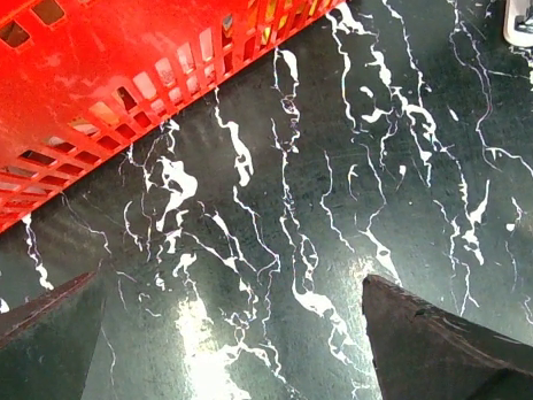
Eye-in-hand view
How far away is the red basket @ (100, 39) from the hand's fingertips?
1. 10.6 in
2. 2.3 in
3. 5.0 in
3. 5.0 in
